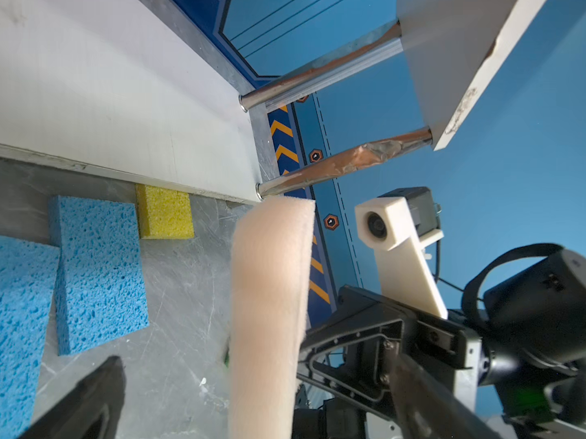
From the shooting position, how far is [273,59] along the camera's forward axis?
74.8cm

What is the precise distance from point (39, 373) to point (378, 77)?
91.8 cm

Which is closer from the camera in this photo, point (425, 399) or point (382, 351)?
point (425, 399)

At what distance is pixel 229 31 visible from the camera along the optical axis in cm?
61.9

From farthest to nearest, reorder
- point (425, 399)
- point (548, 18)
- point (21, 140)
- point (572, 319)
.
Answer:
point (548, 18)
point (572, 319)
point (21, 140)
point (425, 399)

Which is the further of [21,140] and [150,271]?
[150,271]

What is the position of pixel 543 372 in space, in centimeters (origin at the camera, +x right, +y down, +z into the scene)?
(19.2, 11.2, 24.2)

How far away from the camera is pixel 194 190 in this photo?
0.313m

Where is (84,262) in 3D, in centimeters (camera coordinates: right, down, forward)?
(-17.9, 3.5, 21.4)

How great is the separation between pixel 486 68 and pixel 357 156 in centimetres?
22.6

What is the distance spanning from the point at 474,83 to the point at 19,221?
1.193 feet

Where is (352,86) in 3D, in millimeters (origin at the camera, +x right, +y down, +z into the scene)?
(173, -374, 847)

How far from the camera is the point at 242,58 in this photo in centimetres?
71.3

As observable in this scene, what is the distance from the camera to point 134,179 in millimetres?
236

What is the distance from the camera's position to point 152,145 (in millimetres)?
254

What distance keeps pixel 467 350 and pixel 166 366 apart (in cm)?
28.0

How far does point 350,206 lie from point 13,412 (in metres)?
0.770

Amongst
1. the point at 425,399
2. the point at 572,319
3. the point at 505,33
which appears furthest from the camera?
the point at 572,319

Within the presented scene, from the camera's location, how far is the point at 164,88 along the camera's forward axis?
0.958 ft

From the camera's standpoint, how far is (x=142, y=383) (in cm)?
25.9

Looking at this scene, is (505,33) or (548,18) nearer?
(505,33)

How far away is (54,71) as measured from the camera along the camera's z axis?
0.578 ft

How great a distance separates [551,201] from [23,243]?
929mm
